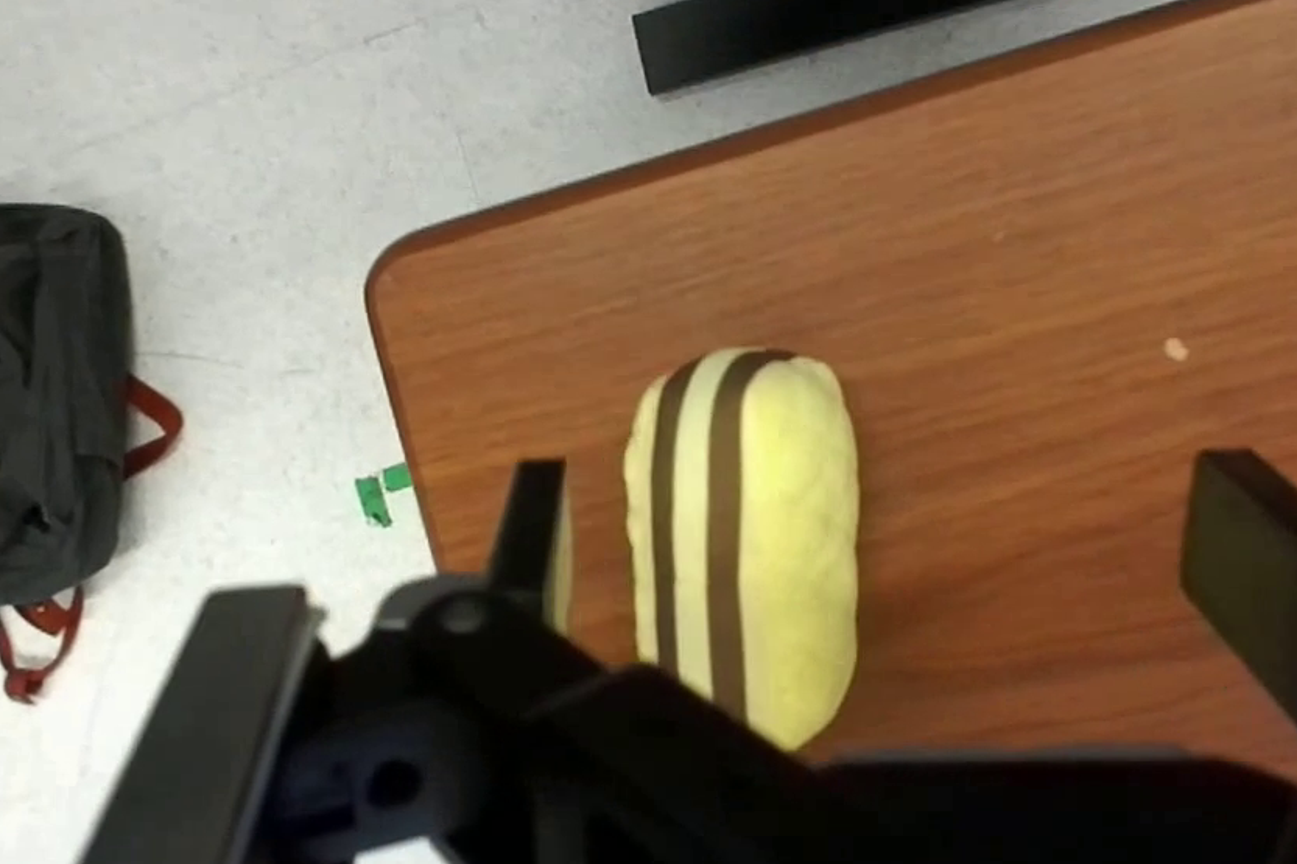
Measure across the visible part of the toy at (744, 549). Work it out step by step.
Actual span ≈ 5.0 cm
Opposite edges: (631, 549), (857, 549)
Span in pixels = 857 - 631 = 226 px
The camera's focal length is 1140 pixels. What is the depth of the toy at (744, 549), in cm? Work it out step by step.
Distance from the camera = focal length · actual span / span in pixels = 1140 · 5.0 / 226 = 25.2 cm
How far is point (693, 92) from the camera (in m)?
0.966
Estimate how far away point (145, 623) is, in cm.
107.4
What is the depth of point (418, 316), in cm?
28.5
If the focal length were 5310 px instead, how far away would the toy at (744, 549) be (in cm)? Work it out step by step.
Distance from the camera = focal length · actual span / span in pixels = 5310 · 5.0 / 226 = 117.5 cm
